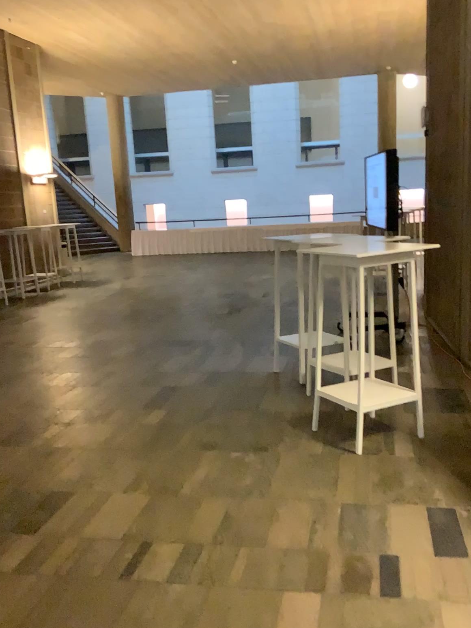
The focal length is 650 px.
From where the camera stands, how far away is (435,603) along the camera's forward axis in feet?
7.66

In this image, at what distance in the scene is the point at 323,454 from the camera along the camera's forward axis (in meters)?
3.79

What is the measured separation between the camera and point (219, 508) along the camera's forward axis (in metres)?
3.18

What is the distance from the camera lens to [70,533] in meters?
3.01

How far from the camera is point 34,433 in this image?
172 inches

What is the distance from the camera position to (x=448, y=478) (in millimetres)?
3370

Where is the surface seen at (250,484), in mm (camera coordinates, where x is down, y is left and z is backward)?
(916, -80, -3438)

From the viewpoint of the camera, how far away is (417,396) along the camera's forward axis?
3926mm

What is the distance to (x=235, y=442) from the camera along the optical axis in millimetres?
4040

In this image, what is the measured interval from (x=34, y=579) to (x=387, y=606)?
56.0 inches

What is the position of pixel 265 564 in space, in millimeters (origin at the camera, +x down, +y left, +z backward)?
(1047, -126, -2675)

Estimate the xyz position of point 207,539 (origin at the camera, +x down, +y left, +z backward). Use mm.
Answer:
(1020, 125, -2895)

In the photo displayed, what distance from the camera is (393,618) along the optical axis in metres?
2.27

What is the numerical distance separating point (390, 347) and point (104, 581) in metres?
2.66
